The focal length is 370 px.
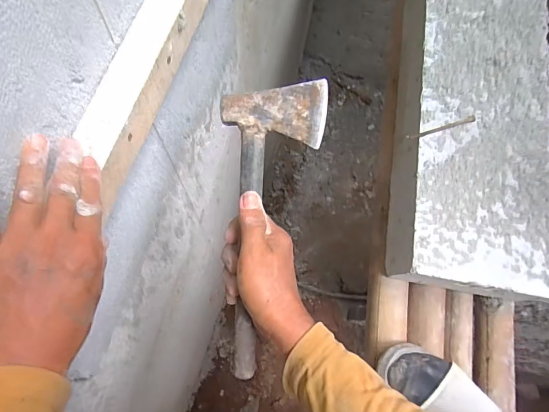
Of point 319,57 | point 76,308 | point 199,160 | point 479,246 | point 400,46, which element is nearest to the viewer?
point 76,308

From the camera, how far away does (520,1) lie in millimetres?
600

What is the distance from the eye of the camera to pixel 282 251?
0.334 m

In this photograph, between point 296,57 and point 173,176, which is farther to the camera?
point 296,57

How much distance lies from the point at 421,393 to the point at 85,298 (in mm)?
395

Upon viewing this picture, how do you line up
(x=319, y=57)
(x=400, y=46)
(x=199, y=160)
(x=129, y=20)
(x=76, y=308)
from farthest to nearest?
(x=319, y=57) > (x=199, y=160) > (x=400, y=46) > (x=129, y=20) > (x=76, y=308)

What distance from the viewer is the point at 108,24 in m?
0.310

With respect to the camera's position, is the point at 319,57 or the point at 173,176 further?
the point at 319,57

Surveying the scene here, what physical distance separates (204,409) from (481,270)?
185.4 cm

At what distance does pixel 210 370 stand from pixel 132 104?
194.5cm

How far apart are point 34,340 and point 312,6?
7.154 feet

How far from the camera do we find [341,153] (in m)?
2.353

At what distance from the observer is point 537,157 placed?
0.533 metres

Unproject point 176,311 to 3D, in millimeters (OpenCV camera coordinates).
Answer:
(-257, 275, 956)

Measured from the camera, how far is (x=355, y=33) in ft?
6.838

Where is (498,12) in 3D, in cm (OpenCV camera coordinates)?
(33.4, -29.0, 58.6)

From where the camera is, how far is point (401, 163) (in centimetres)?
53.9

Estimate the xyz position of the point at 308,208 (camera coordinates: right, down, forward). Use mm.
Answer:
(201, 18, 2306)

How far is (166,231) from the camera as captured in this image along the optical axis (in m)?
0.647

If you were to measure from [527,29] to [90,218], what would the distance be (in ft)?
2.168

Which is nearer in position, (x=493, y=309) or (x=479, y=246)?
(x=479, y=246)

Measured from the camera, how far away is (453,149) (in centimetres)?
51.1

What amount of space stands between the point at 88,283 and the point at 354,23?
2.144 metres
